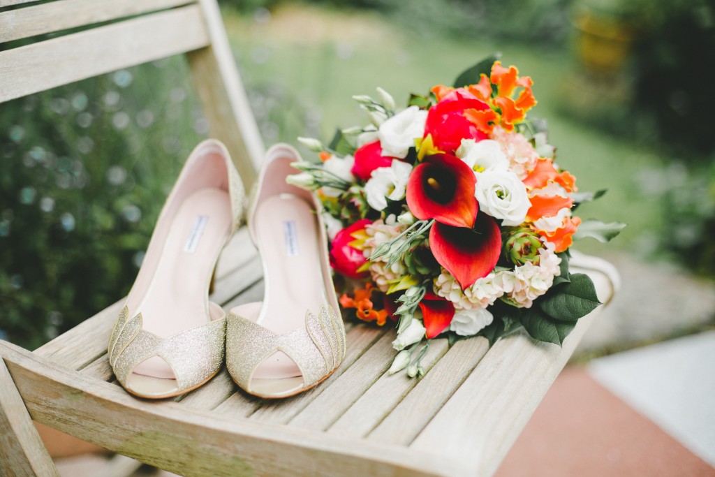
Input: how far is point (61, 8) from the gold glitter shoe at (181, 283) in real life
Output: About 294 mm.
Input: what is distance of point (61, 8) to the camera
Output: About 786 mm.
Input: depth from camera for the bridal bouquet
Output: About 678 mm.
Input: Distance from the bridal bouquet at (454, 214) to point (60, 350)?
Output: About 369 mm.
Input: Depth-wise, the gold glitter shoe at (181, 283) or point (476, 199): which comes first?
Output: Point (476, 199).
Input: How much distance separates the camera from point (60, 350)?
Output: About 715 mm.
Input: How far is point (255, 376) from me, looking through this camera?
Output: About 664 mm.
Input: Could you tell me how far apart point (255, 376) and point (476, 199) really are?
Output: About 236 mm.
